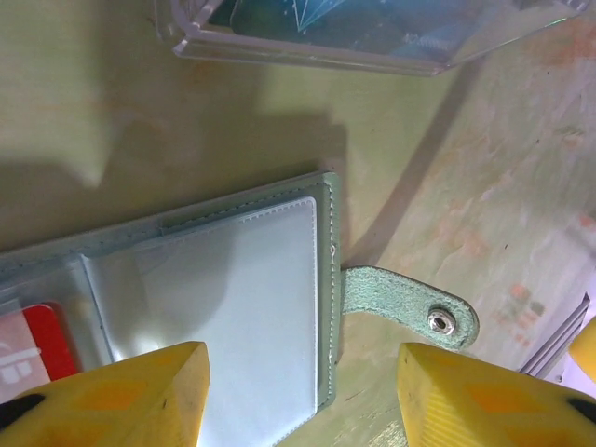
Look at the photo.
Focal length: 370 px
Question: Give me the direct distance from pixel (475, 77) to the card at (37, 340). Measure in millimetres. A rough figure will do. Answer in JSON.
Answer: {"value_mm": 179}

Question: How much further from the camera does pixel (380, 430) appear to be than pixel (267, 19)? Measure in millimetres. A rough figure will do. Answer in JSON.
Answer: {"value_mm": 133}

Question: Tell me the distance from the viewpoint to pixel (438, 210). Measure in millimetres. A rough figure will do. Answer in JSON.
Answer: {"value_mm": 176}

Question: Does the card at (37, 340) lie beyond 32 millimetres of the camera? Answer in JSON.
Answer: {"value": true}

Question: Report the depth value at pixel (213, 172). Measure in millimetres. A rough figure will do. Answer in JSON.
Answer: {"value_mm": 95}

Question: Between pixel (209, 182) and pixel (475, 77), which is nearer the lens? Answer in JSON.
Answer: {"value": "pixel (209, 182)"}

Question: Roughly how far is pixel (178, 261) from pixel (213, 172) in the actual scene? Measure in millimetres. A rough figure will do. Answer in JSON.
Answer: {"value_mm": 25}

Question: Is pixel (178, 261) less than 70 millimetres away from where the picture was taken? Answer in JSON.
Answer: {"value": false}

